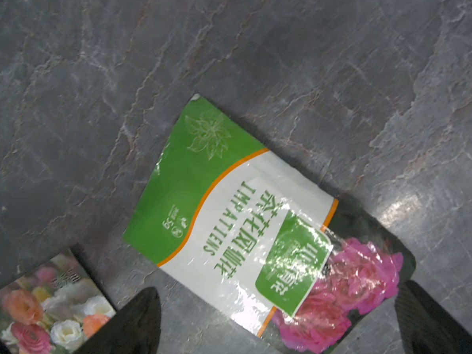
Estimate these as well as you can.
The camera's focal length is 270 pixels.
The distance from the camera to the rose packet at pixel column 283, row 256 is 15.2 cm.
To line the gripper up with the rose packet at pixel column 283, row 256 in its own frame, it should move 0.3 cm to the right and 2.8 cm down.
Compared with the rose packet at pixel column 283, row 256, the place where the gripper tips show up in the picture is lower.
